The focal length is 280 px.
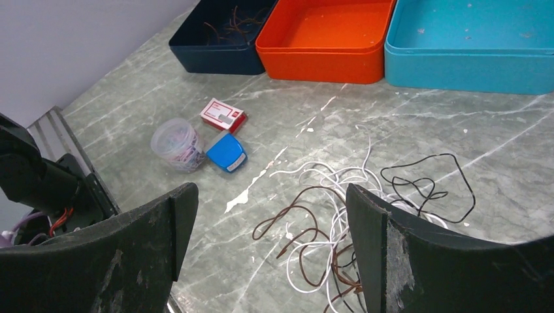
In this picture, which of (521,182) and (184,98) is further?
(184,98)

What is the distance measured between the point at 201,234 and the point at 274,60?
0.260 meters

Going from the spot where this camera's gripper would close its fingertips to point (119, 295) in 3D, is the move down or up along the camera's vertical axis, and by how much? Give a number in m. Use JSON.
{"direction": "down", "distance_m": 0.020}

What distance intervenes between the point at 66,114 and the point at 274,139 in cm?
49.7

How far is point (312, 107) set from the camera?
1.304 ft

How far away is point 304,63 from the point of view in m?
0.397

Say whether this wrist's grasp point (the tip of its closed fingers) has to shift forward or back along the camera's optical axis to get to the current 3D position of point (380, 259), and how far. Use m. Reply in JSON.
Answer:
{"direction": "back", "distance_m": 0.053}

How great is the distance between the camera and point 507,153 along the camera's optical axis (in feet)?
0.937

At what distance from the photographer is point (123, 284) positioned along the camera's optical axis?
0.262ft

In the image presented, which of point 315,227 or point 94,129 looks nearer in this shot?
point 315,227

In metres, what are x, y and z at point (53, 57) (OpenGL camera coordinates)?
(-0.472, 0.203, -0.579)

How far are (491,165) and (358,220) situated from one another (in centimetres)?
24.1

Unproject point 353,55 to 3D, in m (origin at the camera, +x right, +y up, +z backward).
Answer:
(0.090, 0.125, -0.354)

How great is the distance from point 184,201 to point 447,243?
104 mm

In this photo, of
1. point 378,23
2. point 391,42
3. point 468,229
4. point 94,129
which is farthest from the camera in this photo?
point 94,129

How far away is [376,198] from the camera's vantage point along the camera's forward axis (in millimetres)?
117

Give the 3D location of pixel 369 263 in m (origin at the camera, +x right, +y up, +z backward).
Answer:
(0.033, -0.041, -0.108)

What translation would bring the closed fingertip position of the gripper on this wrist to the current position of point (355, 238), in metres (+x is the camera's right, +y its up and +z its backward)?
(0.039, -0.020, 0.019)

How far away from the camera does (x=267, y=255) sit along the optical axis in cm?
30.4

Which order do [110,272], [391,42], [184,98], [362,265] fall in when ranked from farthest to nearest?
[184,98]
[391,42]
[362,265]
[110,272]

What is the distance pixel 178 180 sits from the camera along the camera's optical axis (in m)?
0.400

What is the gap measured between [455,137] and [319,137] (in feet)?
0.504

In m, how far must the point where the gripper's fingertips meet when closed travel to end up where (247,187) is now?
0.214

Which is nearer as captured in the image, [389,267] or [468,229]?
[389,267]

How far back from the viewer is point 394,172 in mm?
310

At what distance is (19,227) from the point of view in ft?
1.438

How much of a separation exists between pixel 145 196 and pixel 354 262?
0.299m
